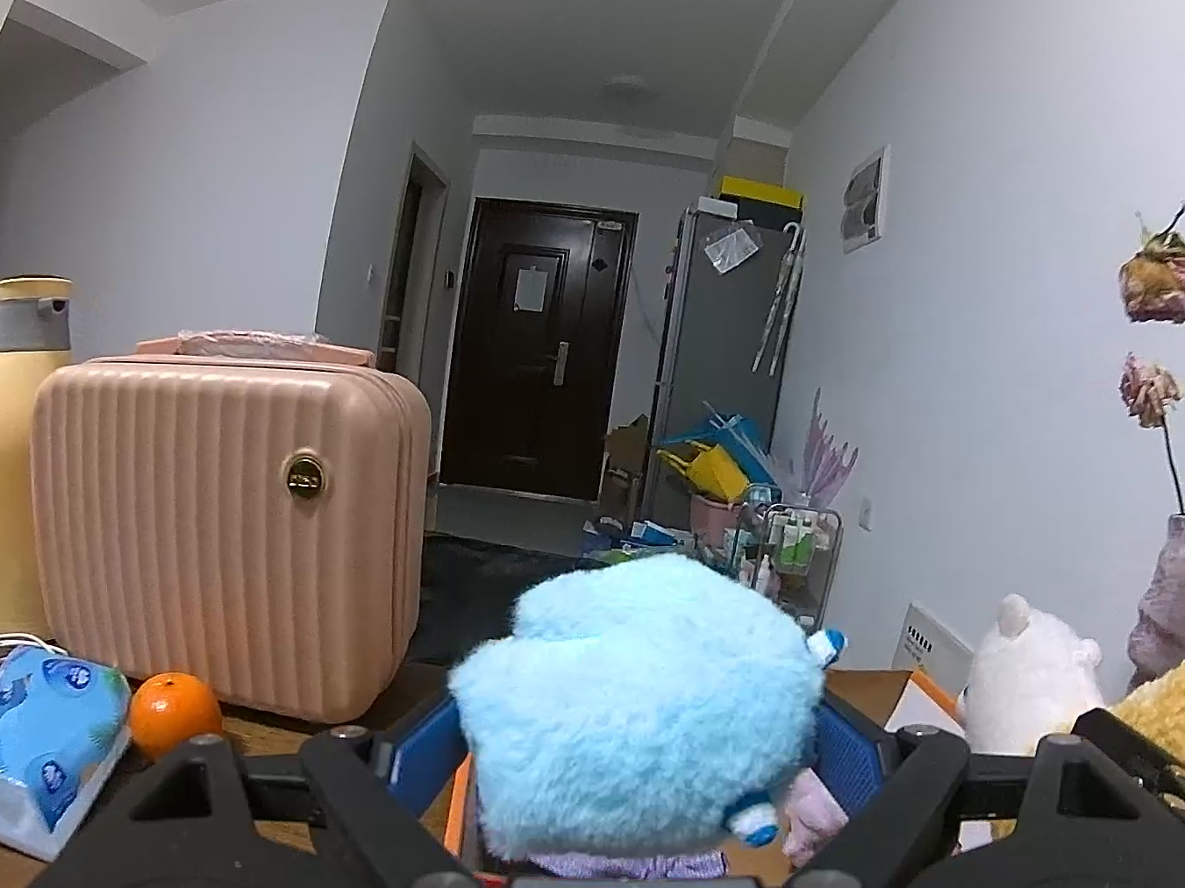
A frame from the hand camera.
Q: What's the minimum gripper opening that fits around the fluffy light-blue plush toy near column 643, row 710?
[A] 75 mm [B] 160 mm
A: A
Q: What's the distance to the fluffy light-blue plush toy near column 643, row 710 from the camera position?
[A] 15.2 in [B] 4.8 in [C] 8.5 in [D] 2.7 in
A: B
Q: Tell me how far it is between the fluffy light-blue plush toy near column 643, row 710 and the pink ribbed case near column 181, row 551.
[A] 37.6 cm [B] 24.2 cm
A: A
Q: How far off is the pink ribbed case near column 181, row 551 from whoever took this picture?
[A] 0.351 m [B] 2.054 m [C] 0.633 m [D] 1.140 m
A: A
